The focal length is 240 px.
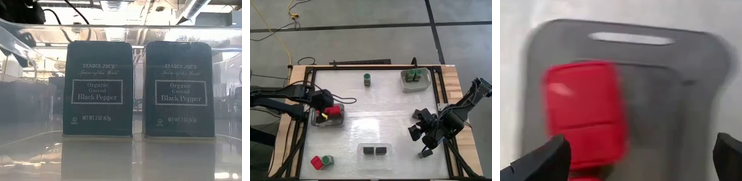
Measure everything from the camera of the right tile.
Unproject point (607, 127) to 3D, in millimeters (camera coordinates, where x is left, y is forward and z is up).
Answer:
(9, 157, -24)

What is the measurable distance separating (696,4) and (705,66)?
0.066 meters

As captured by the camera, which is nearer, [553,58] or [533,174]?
[533,174]

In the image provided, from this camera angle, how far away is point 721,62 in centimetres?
26.1

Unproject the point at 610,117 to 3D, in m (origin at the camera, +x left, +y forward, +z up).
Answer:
(0.007, 0.157, -0.018)

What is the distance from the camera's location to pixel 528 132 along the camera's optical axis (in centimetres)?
23.6

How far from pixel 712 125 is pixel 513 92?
207 millimetres

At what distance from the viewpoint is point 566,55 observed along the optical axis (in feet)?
0.800

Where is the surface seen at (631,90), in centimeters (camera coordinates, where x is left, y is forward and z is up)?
(-1.1, 24.9, 0.0)

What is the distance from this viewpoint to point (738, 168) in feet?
0.276

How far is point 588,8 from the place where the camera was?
9.79 inches

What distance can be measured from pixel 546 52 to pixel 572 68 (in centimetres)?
9.8

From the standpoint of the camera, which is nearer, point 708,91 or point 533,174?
point 533,174

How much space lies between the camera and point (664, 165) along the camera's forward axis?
24.8 centimetres

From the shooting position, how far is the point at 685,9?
259mm

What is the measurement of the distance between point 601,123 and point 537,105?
0.108m

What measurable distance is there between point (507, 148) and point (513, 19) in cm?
12.7

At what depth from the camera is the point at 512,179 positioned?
6.4 cm

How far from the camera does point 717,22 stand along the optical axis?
0.262 m

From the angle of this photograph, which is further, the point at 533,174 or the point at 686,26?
the point at 686,26
